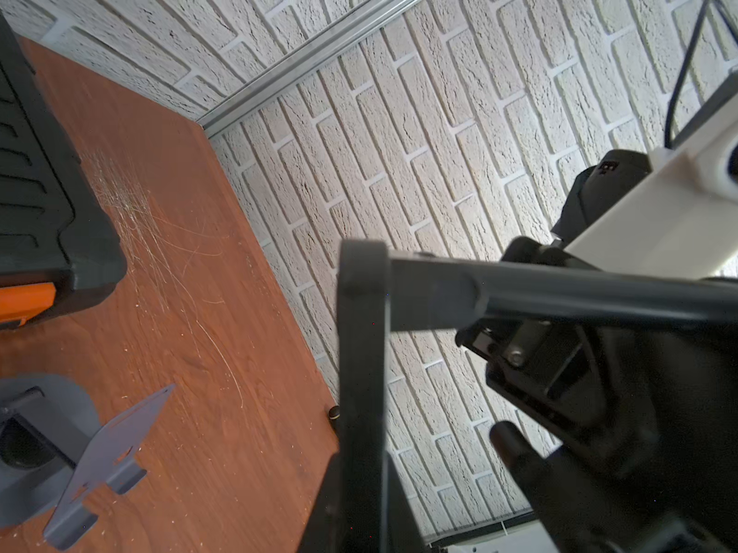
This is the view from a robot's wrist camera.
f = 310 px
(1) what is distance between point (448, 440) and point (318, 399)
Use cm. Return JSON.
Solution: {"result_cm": 30.1}
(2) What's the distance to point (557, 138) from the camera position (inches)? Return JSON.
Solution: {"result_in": 22.7}
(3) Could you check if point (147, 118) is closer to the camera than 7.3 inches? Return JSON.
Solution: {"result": false}
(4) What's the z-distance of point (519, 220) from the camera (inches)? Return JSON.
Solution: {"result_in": 23.6}
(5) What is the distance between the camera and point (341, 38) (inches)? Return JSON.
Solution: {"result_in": 23.0}
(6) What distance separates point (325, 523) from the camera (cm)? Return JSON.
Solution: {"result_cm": 6.3}
